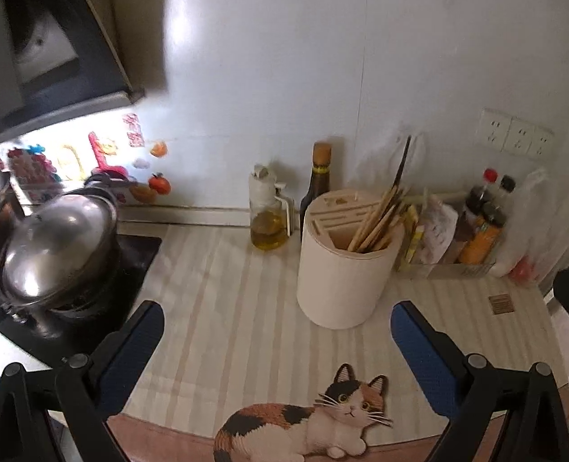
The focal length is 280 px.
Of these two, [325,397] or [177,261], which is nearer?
[325,397]

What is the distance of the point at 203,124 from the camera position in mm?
486

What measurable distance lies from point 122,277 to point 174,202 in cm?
22.3

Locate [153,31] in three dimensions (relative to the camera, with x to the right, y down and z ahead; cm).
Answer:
(-23.0, -35.1, 34.8)

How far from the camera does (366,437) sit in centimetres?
31.7

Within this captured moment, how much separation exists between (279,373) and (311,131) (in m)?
0.428

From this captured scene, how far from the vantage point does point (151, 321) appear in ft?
0.307

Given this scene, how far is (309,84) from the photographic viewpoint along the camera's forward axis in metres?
0.421

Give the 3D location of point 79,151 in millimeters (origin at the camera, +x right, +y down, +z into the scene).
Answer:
(-519, -197, 531)

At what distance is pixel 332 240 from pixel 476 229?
34.7 cm

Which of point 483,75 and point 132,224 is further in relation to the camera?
point 132,224

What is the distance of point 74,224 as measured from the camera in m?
0.436

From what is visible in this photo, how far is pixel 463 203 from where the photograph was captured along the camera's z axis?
0.526 m

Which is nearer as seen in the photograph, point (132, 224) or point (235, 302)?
point (235, 302)

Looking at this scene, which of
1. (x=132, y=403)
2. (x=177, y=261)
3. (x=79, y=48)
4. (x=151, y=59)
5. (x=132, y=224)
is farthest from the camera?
(x=132, y=224)

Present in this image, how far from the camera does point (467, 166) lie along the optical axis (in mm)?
491

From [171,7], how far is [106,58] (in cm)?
14.2

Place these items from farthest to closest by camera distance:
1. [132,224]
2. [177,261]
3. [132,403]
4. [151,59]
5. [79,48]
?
[132,224] → [177,261] → [151,59] → [132,403] → [79,48]

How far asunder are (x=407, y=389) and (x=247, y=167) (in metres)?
0.517

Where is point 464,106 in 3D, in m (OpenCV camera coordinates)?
(0.348, -0.235, 0.403)

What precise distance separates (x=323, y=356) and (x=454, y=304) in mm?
296

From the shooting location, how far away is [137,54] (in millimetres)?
378

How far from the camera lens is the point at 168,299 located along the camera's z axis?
0.499 meters
